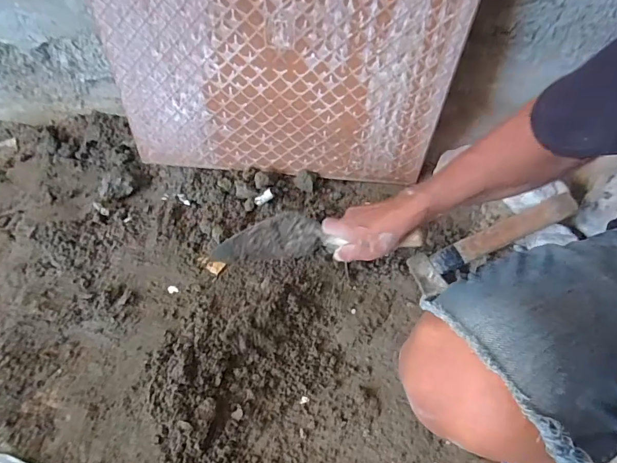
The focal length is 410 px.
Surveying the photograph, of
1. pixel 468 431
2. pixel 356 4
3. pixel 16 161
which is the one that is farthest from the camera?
pixel 16 161

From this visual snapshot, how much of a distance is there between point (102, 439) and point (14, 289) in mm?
301

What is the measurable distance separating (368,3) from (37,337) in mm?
688

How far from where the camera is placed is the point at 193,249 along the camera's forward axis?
27.68 inches

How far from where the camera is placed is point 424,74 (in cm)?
59.6

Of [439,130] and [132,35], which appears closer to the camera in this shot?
[132,35]

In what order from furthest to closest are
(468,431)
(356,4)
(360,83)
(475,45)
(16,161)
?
(16,161) → (475,45) → (360,83) → (356,4) → (468,431)

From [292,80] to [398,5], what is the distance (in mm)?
173

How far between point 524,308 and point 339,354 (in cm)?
42.7

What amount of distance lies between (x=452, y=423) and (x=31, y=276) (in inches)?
28.41

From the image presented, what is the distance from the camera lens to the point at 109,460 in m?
0.552

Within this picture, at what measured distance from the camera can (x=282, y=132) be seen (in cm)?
68.9

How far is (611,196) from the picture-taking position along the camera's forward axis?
660 millimetres

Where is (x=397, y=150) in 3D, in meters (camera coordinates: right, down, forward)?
(0.152, -0.136, 0.699)

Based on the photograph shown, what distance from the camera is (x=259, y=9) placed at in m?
0.546

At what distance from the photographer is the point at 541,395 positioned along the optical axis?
7.75 inches

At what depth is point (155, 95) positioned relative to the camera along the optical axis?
25.56 inches

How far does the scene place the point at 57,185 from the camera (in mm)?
778

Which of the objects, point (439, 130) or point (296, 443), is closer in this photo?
point (296, 443)

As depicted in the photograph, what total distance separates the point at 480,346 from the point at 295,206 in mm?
544

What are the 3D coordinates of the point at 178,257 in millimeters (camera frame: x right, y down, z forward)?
(-220, 45, 699)

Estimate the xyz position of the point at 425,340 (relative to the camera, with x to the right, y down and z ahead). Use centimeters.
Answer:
(7.1, 6.6, 24.1)
